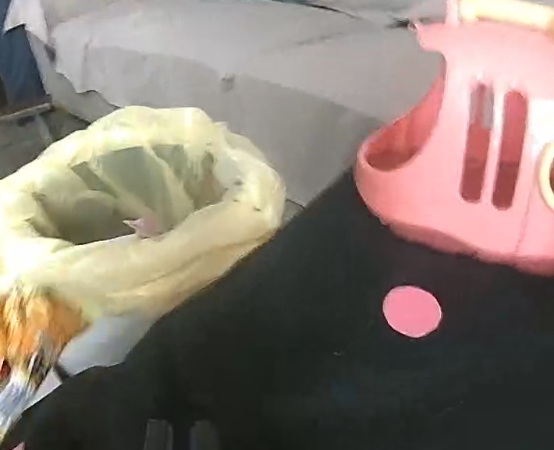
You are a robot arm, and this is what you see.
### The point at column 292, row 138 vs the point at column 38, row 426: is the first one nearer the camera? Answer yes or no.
no

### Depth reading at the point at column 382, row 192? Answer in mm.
Roughly 334 mm from the viewpoint.

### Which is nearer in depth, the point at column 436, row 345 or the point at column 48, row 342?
Pretty sure it's the point at column 48, row 342.

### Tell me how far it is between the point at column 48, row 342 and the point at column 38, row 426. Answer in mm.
84 mm or so.

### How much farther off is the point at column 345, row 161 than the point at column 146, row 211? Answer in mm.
334 mm.

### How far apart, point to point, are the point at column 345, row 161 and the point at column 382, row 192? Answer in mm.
It comes to 494 mm.

